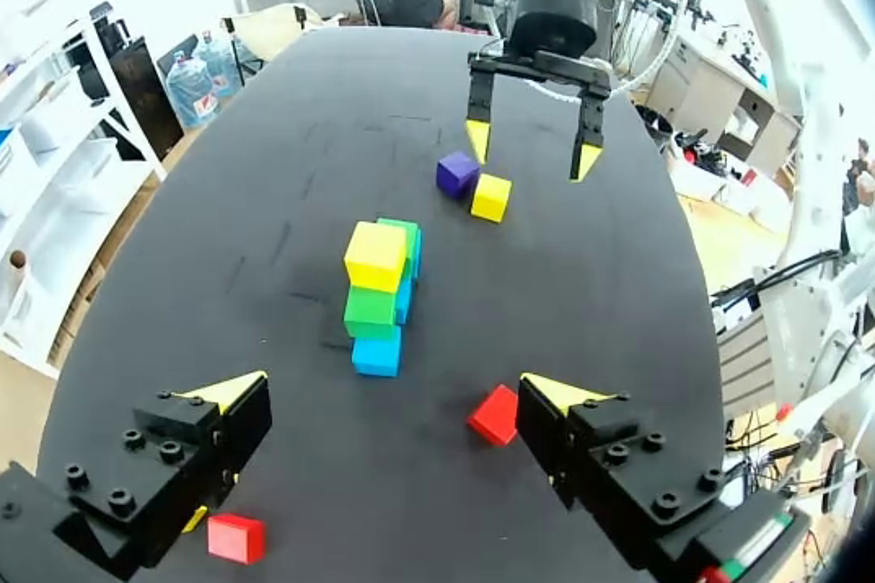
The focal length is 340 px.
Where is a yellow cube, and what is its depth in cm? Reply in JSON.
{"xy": [373, 258], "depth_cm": 19.6}
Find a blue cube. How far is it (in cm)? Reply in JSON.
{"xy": [373, 359], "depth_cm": 22.1}
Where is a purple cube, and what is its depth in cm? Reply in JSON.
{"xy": [458, 171], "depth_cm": 31.8}
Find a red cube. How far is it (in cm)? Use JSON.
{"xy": [494, 420], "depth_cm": 19.5}
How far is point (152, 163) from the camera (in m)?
1.371
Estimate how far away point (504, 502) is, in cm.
18.4
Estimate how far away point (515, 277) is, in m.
0.286
